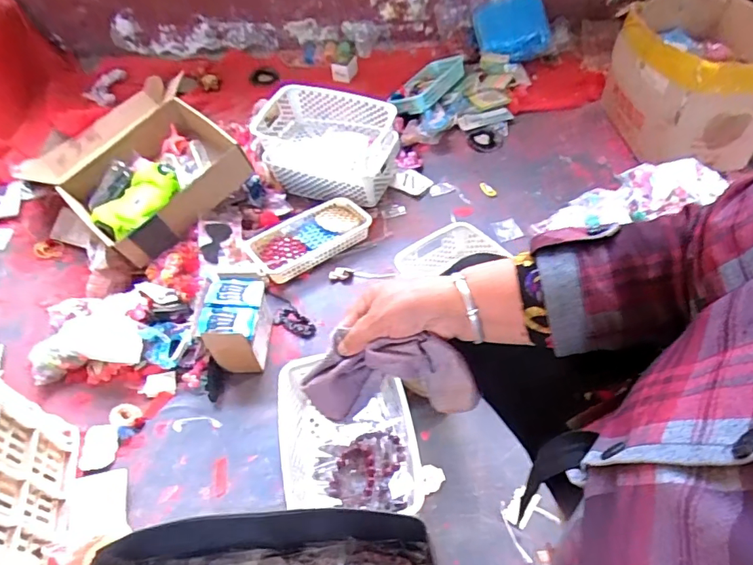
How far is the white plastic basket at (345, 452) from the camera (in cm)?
79.2
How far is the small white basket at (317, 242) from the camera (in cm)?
109.4
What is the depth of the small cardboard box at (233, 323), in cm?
90.4
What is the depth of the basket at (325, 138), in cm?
114.4
